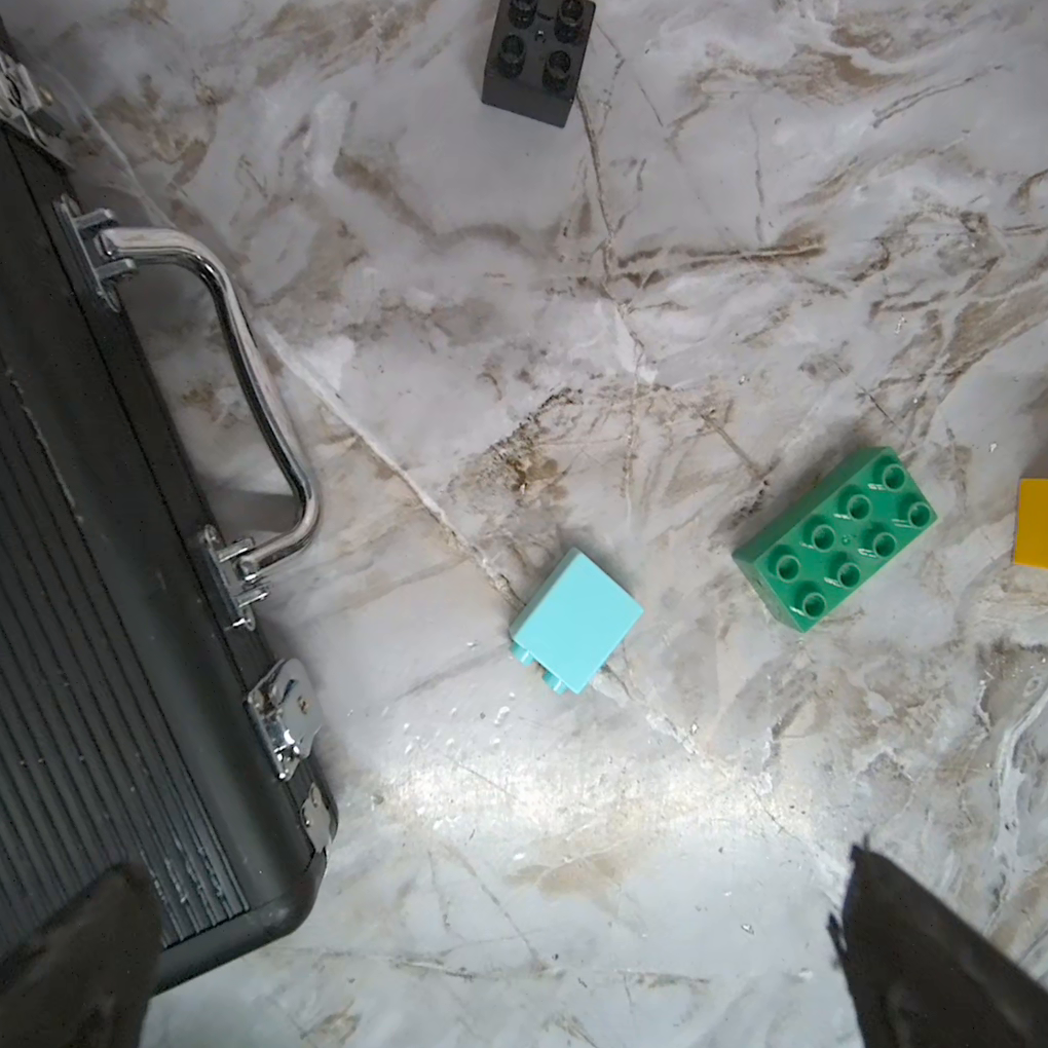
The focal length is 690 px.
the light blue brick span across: 0.034 m
